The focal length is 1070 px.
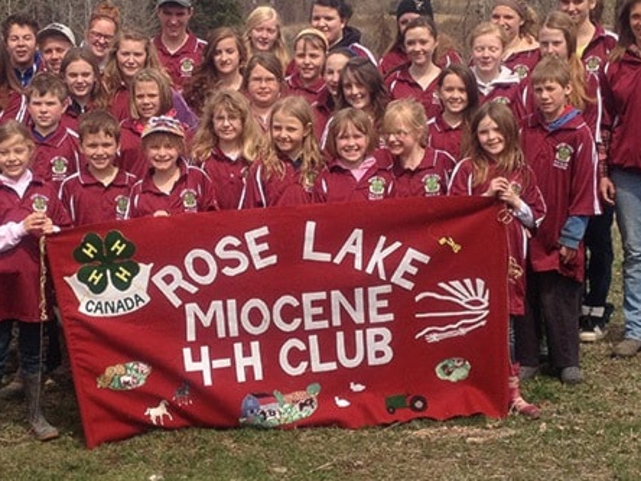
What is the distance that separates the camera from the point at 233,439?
5871 mm

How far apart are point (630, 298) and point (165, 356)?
3.23 metres

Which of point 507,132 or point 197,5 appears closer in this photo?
point 507,132

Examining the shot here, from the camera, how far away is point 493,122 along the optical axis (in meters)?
6.10

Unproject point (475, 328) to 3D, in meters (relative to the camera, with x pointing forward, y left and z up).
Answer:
(6.17, -0.88, -0.50)

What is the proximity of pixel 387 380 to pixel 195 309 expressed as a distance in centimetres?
117

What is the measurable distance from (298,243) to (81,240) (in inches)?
47.2

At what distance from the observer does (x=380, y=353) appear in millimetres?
6132

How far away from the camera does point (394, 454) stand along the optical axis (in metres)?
5.67

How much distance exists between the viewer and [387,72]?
7.42 metres

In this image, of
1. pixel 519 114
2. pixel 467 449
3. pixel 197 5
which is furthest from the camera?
pixel 197 5

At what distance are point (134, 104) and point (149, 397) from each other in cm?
198

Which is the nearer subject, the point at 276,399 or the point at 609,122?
the point at 276,399

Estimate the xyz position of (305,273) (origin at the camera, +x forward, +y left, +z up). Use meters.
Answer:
(6.06, 0.09, -0.19)

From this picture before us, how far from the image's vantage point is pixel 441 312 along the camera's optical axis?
6.16 meters

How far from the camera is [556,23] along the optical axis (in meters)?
6.90

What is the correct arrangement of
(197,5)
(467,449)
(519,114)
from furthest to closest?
(197,5), (519,114), (467,449)

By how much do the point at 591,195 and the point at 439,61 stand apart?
1530 mm

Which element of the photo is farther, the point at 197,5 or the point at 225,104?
the point at 197,5

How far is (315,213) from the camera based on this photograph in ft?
19.7

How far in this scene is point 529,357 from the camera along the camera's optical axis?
269 inches

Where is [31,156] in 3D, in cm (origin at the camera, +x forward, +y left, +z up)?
(606, 166, 48)

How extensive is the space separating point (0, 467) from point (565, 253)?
3476mm
